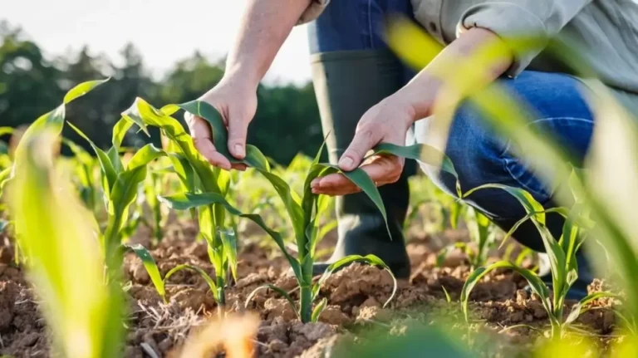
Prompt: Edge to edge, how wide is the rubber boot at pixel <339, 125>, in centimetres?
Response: ~14.8 centimetres

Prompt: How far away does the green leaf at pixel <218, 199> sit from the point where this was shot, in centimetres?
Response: ~138.1 centimetres

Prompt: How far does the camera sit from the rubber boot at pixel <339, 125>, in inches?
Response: ~76.1 inches

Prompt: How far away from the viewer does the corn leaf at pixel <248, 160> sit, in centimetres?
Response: ~142.0 centimetres

